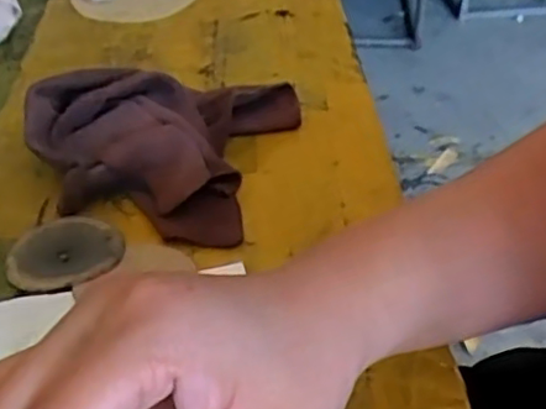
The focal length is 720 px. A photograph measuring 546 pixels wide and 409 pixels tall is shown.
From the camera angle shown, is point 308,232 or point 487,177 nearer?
point 487,177

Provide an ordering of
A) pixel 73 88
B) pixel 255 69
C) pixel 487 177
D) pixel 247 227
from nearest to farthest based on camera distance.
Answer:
pixel 487 177
pixel 247 227
pixel 73 88
pixel 255 69

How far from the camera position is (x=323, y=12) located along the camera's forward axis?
0.57m

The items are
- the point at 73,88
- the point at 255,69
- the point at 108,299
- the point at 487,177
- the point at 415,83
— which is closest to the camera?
the point at 108,299

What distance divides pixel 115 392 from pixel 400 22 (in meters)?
1.82

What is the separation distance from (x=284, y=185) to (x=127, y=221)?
0.301ft

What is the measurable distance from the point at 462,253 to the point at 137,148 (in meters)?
0.20

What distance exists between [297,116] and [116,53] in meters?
0.16

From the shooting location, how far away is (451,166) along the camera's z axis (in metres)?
1.53

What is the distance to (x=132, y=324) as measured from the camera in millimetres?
177

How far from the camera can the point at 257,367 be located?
0.624ft

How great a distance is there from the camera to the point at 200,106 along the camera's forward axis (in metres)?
0.43

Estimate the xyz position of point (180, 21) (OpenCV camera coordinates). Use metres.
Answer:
(-0.072, -0.144, 0.570)

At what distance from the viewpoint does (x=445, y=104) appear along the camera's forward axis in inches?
65.38

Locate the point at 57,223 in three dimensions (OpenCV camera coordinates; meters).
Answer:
(-0.118, 0.010, 0.394)

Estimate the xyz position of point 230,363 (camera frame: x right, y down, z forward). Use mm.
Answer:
(-11, 41, 185)

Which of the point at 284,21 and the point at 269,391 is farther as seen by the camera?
the point at 284,21

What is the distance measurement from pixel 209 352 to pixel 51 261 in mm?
212

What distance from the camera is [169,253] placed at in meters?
0.38

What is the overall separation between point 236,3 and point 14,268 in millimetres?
309

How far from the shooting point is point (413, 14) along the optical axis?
6.050ft

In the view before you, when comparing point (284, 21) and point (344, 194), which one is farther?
point (284, 21)

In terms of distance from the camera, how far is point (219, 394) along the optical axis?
0.19 metres
